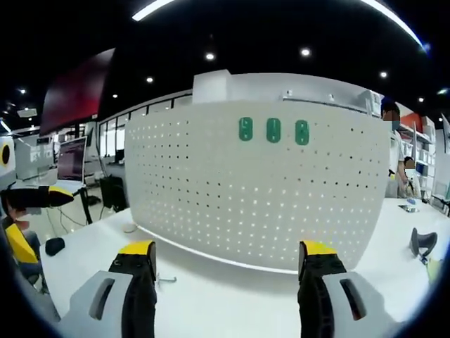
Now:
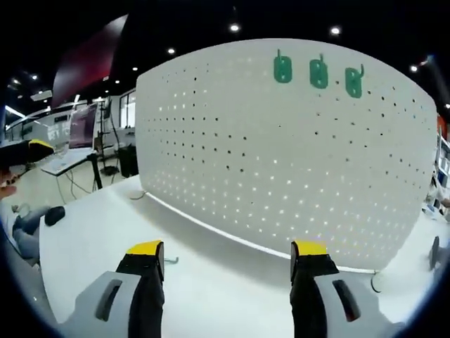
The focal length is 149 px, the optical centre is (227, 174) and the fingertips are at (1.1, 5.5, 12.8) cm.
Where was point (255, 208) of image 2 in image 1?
[231, 234]
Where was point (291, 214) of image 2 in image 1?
[260, 236]
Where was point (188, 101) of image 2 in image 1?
[172, 151]
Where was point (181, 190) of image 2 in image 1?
[171, 223]
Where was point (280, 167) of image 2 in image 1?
[247, 204]
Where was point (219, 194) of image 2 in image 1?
[202, 225]
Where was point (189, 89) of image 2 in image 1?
[173, 142]
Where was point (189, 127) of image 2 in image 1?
[175, 174]
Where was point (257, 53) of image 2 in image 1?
[226, 116]
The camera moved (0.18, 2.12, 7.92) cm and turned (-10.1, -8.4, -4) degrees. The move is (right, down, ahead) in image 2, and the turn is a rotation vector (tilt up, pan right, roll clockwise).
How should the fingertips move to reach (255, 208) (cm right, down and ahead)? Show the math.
Same point in image 1: (231, 234)
Lens distortion: small
Without the rotation = (231, 234) rotated by (10.1, 8.4, 4) degrees = (249, 207)
Shift in x = 249 - 255 = -6 px, too small to triangulate
Depth by eye ≈ 24.4 cm
Right of the camera ≈ 4.8 cm
Down from the camera ≈ 5.7 cm
From the fingertips = (right, down, depth) - fingertips = (4.8, 5.7, 24.4) - (1.1, 5.5, 12.8) = (3.7, 0.2, 11.6) cm
Is that point where the fingertips would close? no
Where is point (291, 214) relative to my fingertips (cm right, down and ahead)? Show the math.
Same point in image 1: (260, 236)
Lens distortion: too large to triangulate
Depth by eye ≈ 21.4 cm
Right of the camera ≈ 10.1 cm
Down from the camera ≈ 6.3 cm
From the fingertips = (right, down, depth) - fingertips = (10.1, 6.3, 21.4) - (1.1, 5.5, 12.8) = (9.0, 0.8, 8.6) cm
Is that point where the fingertips would close? no
